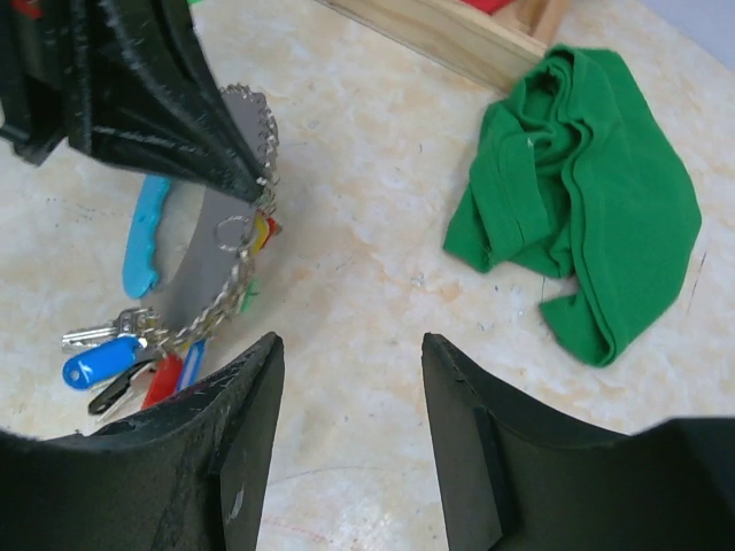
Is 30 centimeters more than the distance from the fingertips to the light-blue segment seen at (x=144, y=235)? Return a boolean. true
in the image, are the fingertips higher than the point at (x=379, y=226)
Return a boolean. false
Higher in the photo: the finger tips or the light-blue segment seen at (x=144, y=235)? the light-blue segment seen at (x=144, y=235)
